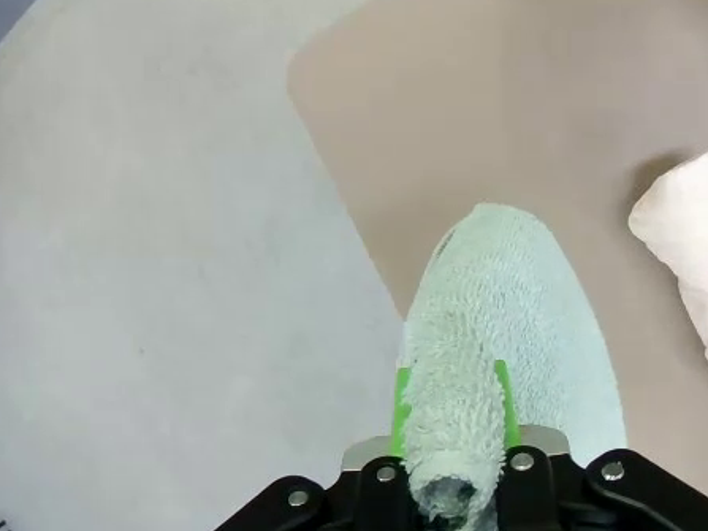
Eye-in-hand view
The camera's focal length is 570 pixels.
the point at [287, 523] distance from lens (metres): 0.099
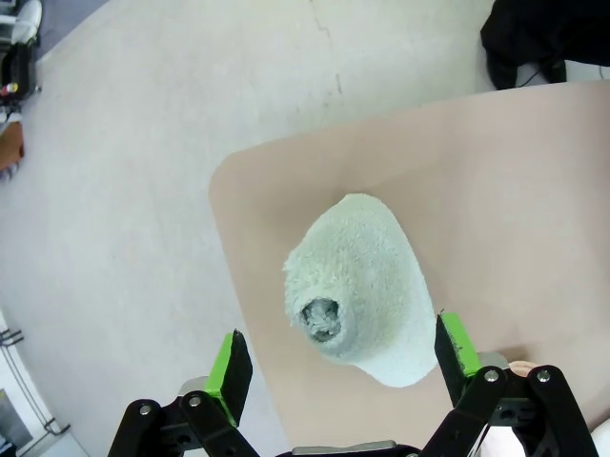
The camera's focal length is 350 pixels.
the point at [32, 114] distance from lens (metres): 1.321
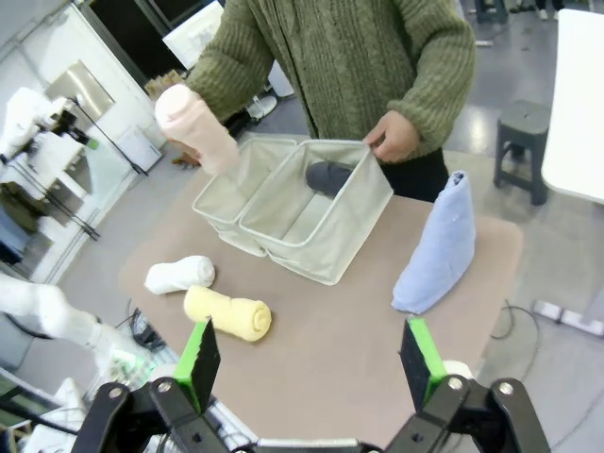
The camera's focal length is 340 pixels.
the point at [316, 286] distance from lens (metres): 0.726
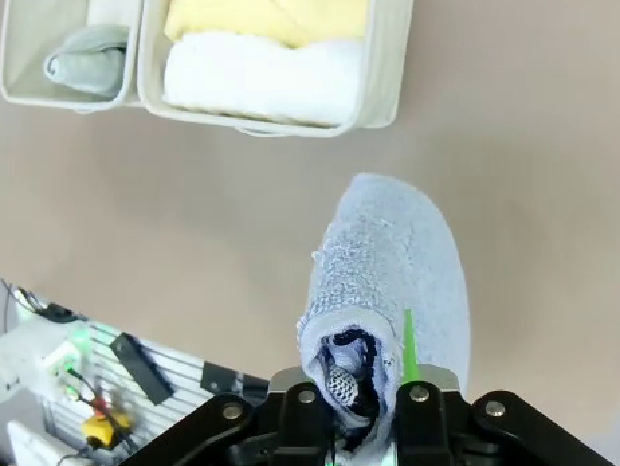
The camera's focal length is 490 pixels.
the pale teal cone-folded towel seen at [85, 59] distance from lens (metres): 0.393
